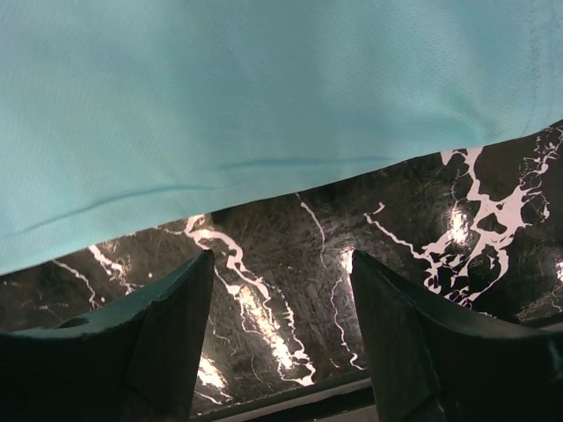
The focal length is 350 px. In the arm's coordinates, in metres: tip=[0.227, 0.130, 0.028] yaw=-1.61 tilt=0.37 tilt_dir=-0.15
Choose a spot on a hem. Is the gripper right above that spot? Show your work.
Hem: pixel (266, 183)
Where the gripper would land: (279, 233)
Gap right in the image ≈ -0.005 m
Gap up in the image ≈ 0.028 m
Image right, in the arm's axes = (cos(yaw), sin(yaw)) = (cos(-1.61), sin(-1.61)) = (-0.039, -0.999)
Image up, in the arm's axes = (-sin(yaw), cos(yaw)) = (0.999, -0.039)
Move = gap right × image right + gap up × image up = -0.005 × (-0.039, -0.999) + 0.028 × (0.999, -0.039) = (0.028, 0.004) m
New position = tip + move = (0.227, 0.130) + (0.028, 0.004) = (0.255, 0.134) m
Length of the move = √(0.028² + 0.004²) = 0.028 m
Lined up (within 0.02 m)? 0.028 ≥ 0.02, so no
